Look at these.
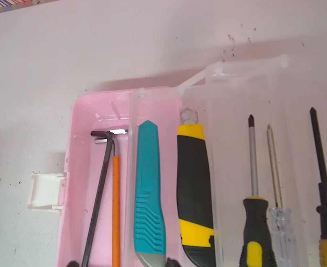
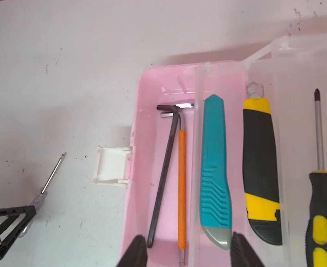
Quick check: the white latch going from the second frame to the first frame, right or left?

left

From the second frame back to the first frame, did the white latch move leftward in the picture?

yes

